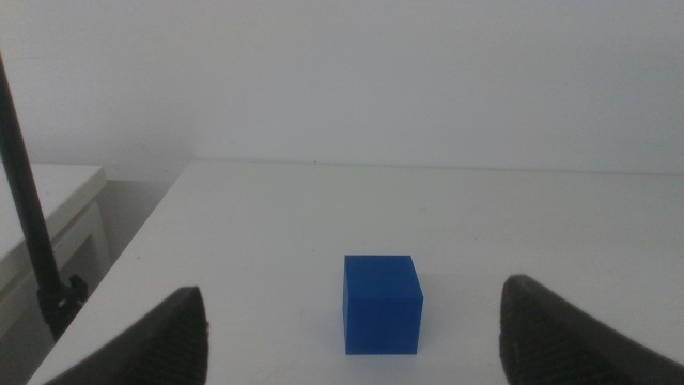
Operator: need distance the blue cube located at x=383, y=303 to the white counter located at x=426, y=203
Use cm. Just the number.
Robot: 25.8
Operator: Can you estimate how wide the blue cube actually is, in cm? Just the number.
Robot: 5.2
Operator: Estimate the distance from the camera to the blue cube. Use cm. Just the number.
Robot: 31.9
Operator: What's the range from the camera to the white counter, in cm? Just the number.
Robot: 56.0
